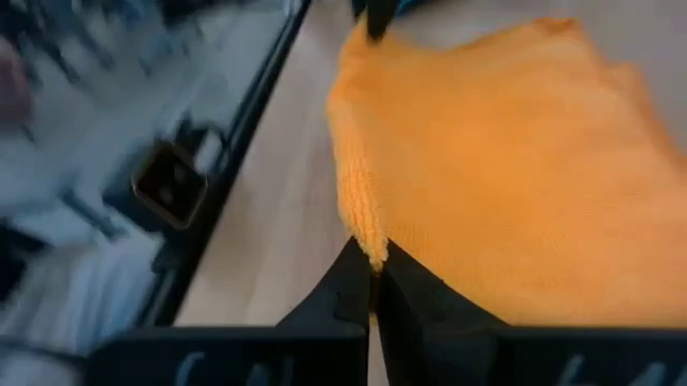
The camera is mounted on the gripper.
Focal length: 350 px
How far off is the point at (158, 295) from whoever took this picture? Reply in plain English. Judging by eye, the point at (158, 295) is 200 mm from the camera.
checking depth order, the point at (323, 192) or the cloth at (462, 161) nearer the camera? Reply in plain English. From the camera's viewpoint, the closer of the point at (323, 192) and the cloth at (462, 161) is the cloth at (462, 161).
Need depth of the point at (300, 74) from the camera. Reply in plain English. From where the picture was taken, the point at (300, 74) is about 314 mm away.
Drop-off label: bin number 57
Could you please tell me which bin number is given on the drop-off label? Bin number 57
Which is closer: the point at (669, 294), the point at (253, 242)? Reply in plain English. In the comparison between the point at (669, 294) and the point at (253, 242), the closer to the camera is the point at (669, 294).
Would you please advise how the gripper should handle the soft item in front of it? Please pinch a raised fold of the fabric gently and lift it slowly so it doesn't snag or slip.
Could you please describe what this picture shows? A black gripper is at a raised fold of an orange cloth on a light-coloured table, with a dark-screened device and a blurry room off to the left.
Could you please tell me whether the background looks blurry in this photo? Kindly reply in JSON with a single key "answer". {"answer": "yes"}
